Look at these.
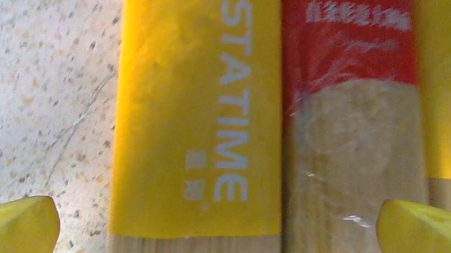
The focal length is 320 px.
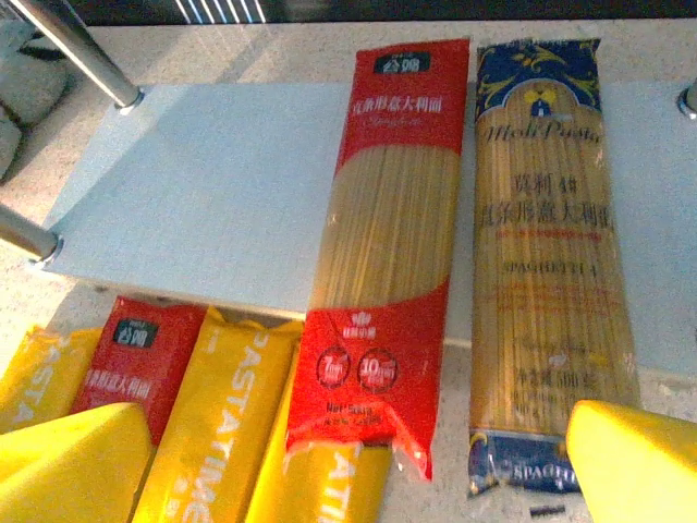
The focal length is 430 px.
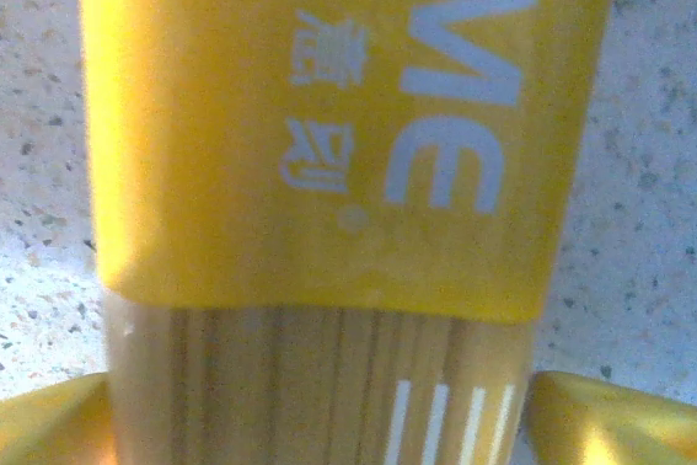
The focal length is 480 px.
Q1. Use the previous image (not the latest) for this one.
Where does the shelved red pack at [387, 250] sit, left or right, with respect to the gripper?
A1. It's right for the shelved red pack at [387, 250].

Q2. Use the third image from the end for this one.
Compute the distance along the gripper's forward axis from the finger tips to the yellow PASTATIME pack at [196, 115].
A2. About 0.062 m.

